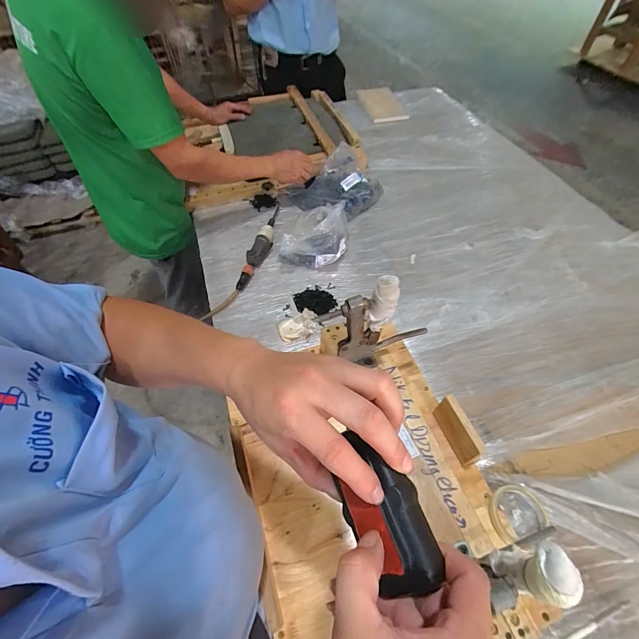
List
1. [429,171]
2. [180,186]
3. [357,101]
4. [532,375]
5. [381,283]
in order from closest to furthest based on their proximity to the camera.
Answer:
[381,283]
[532,375]
[180,186]
[429,171]
[357,101]

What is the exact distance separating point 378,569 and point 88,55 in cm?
88.2

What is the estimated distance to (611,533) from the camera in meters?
0.530

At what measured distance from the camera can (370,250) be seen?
3.036 ft

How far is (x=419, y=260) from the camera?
0.895m

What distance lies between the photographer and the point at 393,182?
110.7 cm

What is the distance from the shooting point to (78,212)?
212.3 cm

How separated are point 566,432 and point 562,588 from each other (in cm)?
46.7

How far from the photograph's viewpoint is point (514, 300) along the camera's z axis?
0.810 metres

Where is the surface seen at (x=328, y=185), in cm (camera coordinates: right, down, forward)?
(2.8, -40.9, 100.4)

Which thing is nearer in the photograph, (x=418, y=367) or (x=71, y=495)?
(x=71, y=495)

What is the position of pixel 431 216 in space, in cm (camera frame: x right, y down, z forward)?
(33.7, -31.3, 99.9)

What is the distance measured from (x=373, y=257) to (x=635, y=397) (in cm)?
62.6

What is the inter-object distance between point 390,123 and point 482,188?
501mm

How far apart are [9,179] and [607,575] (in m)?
3.110

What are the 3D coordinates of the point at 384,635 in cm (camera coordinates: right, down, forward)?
(3.3, 15.9, 17.1)

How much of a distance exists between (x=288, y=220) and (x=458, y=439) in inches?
29.70

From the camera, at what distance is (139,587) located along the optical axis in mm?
224

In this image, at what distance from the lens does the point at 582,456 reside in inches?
23.96

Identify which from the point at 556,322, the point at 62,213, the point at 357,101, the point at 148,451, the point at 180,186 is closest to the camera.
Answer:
the point at 148,451

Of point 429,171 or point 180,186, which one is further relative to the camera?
point 429,171

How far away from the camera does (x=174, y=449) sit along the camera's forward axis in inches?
13.72

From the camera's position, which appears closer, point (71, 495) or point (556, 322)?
point (71, 495)
